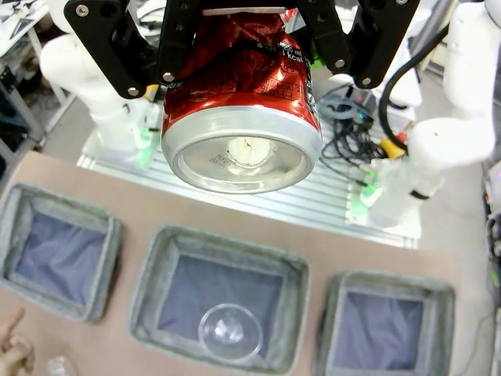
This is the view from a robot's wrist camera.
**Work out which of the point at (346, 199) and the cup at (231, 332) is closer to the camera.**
The nearer to the camera, of the point at (346, 199) and the cup at (231, 332), is the cup at (231, 332).

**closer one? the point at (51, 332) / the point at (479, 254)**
Of the point at (51, 332) and the point at (479, 254), nearest the camera position is the point at (51, 332).

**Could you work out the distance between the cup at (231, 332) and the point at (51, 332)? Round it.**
The distance of the cup at (231, 332) from the point at (51, 332) is about 38 centimetres.

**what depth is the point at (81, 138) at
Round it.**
The camera depth at the point at (81, 138) is 169 centimetres.

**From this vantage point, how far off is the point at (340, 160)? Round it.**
In this image, the depth of the point at (340, 160) is roughly 85 centimetres.

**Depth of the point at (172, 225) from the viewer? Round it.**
The range from the camera to the point at (172, 225) is 49 centimetres.

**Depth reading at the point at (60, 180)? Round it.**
In camera coordinates, the point at (60, 180) has a depth of 59 centimetres.

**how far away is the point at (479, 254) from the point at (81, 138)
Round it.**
The vector from the point at (81, 138) to the point at (479, 254) has a length of 289 centimetres.

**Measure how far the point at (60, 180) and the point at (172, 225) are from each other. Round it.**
In the real scene, the point at (60, 180) and the point at (172, 225) are separated by 35 centimetres, point to point.

